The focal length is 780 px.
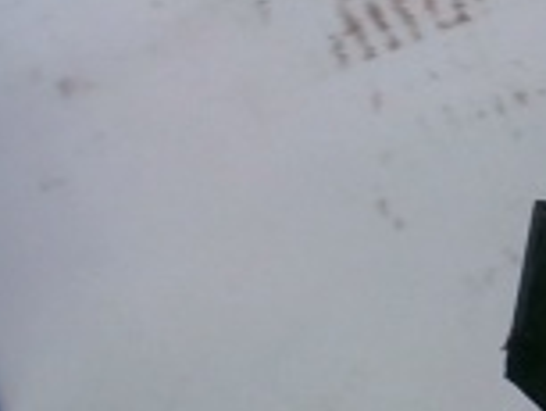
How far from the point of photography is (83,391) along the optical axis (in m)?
0.32

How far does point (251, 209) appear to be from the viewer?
33.4cm

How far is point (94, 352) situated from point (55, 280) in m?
0.03

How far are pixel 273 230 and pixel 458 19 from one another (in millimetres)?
121

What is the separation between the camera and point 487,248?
1.172 ft

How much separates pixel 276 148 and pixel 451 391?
128 millimetres

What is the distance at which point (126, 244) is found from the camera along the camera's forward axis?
322mm

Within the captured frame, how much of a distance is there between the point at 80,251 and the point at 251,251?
0.238 feet

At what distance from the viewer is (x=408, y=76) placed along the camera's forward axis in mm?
348

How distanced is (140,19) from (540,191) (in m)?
0.19

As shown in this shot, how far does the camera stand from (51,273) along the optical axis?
0.32 meters

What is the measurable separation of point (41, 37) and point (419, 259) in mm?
187

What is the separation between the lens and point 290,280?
338mm

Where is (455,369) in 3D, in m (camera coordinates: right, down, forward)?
(0.075, 0.070, 0.355)

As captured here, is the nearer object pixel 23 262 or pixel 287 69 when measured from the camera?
pixel 23 262

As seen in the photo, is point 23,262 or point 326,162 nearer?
point 23,262

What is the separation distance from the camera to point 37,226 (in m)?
0.31

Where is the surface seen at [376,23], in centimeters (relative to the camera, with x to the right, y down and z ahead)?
(4.2, -7.8, 34.5)

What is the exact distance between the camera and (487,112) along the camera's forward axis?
0.36 meters

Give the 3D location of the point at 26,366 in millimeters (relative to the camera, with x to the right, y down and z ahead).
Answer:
(-103, 68, 313)
